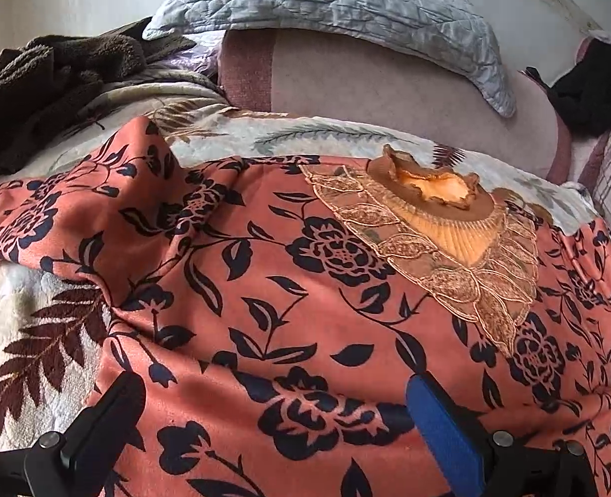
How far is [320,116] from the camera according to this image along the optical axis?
49.8 centimetres

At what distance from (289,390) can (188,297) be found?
0.082m

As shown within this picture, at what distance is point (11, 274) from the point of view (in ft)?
0.444

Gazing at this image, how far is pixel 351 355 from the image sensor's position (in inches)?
6.11

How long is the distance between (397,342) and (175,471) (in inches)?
5.27

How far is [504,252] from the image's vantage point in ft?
0.827

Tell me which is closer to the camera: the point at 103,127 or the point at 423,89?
the point at 103,127

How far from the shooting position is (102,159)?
0.214 metres

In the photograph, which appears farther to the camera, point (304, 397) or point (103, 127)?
point (103, 127)

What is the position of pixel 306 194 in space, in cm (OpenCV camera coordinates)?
(0.1, -4.6, 26.2)

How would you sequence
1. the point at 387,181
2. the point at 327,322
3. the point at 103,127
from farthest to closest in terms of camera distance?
1. the point at 103,127
2. the point at 387,181
3. the point at 327,322

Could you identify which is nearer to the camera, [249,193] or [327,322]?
[327,322]

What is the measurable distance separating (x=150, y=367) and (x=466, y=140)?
603mm

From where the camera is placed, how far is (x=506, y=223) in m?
0.290

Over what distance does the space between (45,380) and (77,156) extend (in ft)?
0.940

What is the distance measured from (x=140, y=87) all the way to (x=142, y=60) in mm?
87

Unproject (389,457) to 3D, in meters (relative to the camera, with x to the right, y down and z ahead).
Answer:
(0.041, 0.092, 0.111)

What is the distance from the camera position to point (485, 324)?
0.183 metres

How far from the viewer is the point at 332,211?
0.249 meters

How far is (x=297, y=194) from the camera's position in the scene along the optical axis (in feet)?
0.853

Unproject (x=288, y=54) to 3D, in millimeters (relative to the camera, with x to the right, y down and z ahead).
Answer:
(-19, -328, 440)

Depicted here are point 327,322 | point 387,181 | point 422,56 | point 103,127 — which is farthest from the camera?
point 422,56

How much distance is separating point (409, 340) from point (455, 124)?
19.13 inches
